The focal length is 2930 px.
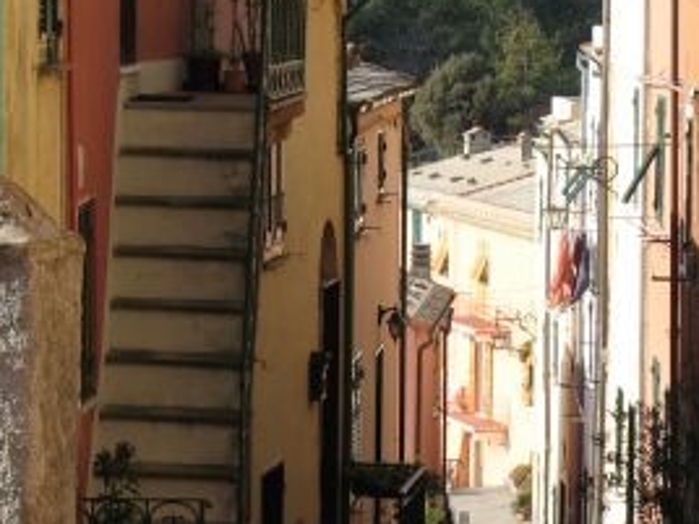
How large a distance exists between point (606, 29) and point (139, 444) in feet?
63.6

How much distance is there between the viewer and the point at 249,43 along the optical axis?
72.1 feet

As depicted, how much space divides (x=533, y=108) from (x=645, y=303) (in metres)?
44.0

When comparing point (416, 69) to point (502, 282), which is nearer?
point (502, 282)

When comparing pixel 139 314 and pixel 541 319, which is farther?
pixel 541 319

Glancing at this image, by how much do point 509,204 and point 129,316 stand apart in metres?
38.0

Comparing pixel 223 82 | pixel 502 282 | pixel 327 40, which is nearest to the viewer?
pixel 223 82

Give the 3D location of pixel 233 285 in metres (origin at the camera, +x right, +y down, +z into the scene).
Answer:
(-0.73, 0.15, 18.39)

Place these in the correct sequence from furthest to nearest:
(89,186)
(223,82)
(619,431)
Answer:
(619,431)
(223,82)
(89,186)

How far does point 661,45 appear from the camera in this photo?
2953 centimetres

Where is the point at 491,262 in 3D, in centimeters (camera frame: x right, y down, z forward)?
(277, 0, 5720)

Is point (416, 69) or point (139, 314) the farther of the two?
point (416, 69)

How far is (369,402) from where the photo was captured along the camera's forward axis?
110 feet

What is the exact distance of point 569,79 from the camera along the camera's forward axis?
249ft

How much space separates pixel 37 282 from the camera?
25.3 ft

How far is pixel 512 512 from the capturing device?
54483 mm

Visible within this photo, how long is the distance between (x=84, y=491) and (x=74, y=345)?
876 centimetres

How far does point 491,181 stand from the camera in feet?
195

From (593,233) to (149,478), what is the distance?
69.9ft

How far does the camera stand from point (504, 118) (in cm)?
7425

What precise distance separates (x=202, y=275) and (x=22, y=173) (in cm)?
455

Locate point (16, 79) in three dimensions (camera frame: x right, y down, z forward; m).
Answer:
(-1.54, -0.85, 13.75)

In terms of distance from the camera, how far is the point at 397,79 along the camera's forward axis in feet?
113
